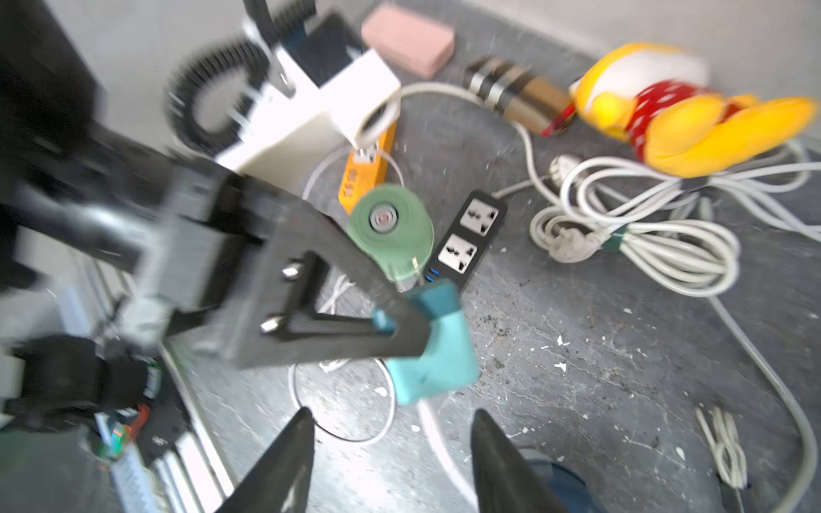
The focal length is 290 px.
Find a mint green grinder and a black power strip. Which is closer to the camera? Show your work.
Mint green grinder: pixel (390, 231), depth ≈ 27.1 cm
Black power strip: pixel (471, 236), depth ≈ 33.8 cm
Depths: 27.1 < 33.8
Closer: mint green grinder
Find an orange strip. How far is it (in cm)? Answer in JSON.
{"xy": [364, 174], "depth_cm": 39.9}
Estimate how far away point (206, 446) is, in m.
0.360
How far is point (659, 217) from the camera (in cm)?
32.7
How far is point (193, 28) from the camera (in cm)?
46.1
